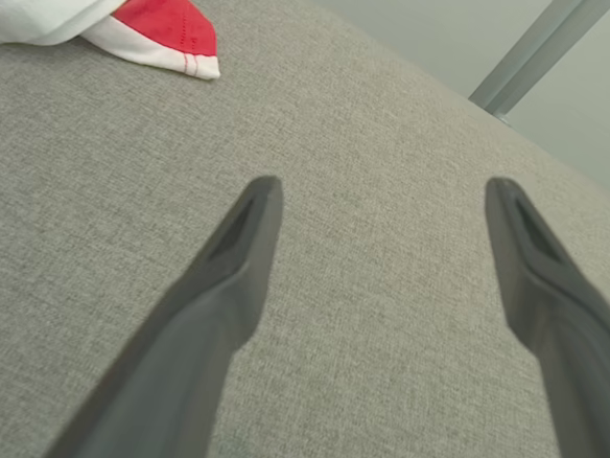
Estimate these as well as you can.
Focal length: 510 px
Query: Let me know the depth of pixel [606, 444]. Give it in cm. Just the number.
Result: 6.2
Query: Find the real distance, not the image one, between pixel [177, 204] and pixel [2, 204]. Give it in cm. Just the number.
Result: 5.5
Query: Can you tell how far pixel [2, 204] is from the camera (cm)? Just the number.
Result: 17.5
Query: Depth-wise, how much farther is pixel [458, 244] than pixel [177, 204] (cm)? Just the number.
Result: 6.2
Query: Can you tell how far pixel [575, 85] is from the camera (cm)? Just the number.
Result: 65.8
